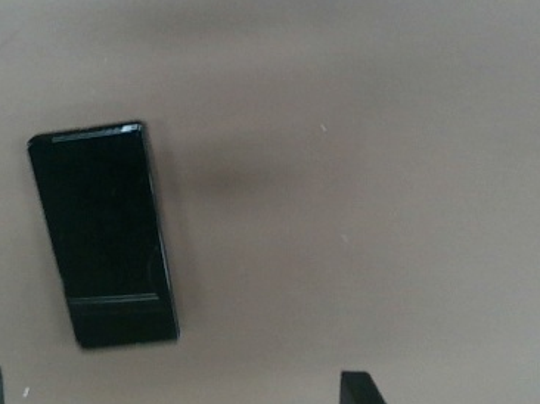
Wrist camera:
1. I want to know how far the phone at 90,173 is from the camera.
34.9 cm
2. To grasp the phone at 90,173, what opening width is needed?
7.1 cm
